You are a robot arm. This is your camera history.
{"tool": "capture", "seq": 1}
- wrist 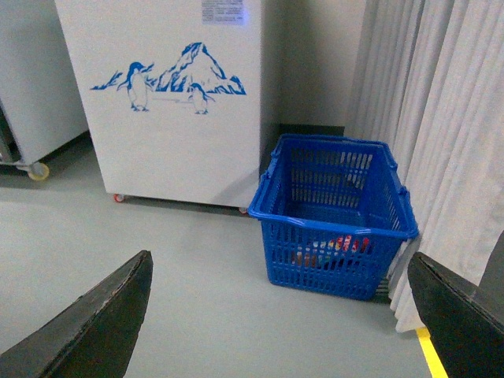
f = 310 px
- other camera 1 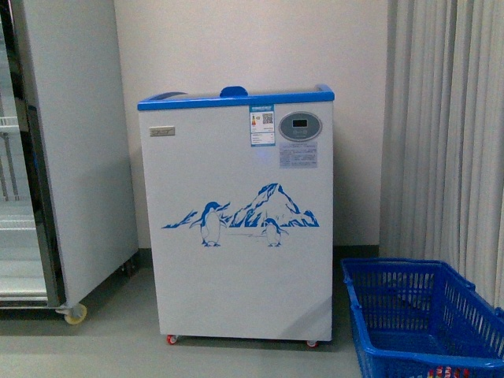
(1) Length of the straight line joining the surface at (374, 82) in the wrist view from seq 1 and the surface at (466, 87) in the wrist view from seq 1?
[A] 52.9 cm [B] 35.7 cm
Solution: [A] 52.9 cm
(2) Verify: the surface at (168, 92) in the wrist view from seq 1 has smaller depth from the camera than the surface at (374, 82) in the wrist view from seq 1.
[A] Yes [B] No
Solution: [A] Yes
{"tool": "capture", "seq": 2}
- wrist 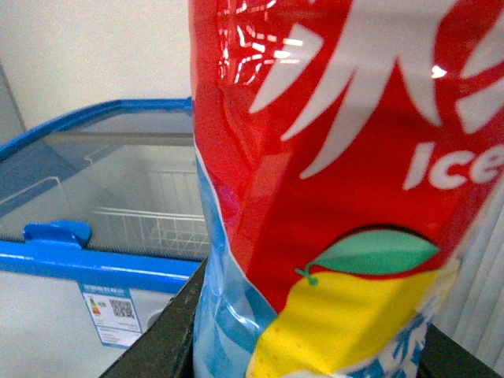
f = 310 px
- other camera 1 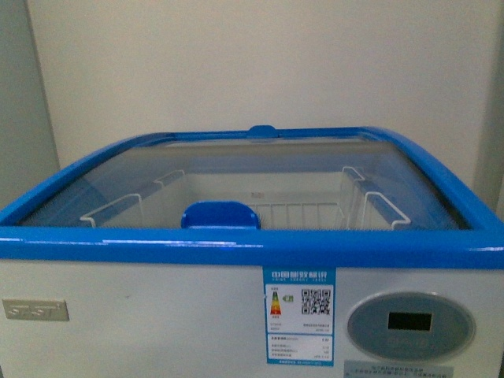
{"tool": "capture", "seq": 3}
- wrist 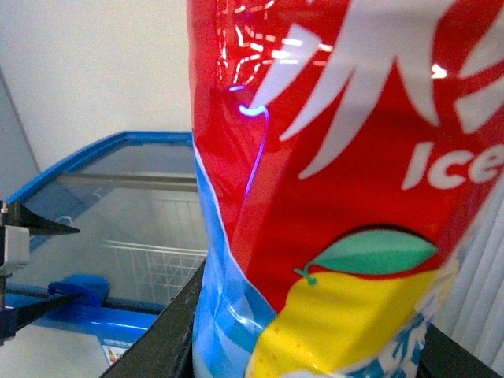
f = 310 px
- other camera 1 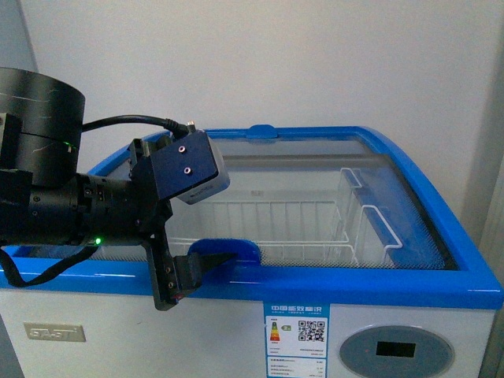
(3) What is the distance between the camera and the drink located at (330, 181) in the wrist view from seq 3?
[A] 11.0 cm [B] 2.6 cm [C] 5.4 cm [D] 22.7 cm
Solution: [C] 5.4 cm
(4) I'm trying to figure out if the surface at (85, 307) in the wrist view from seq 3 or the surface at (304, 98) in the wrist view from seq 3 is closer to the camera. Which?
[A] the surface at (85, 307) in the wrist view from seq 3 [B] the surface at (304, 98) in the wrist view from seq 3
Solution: [B] the surface at (304, 98) in the wrist view from seq 3
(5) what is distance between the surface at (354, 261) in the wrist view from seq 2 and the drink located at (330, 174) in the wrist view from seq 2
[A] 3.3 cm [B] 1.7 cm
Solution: [B] 1.7 cm
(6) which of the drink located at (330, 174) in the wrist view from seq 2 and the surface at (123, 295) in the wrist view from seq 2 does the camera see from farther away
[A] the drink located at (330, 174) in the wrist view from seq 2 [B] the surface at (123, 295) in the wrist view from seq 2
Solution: [B] the surface at (123, 295) in the wrist view from seq 2
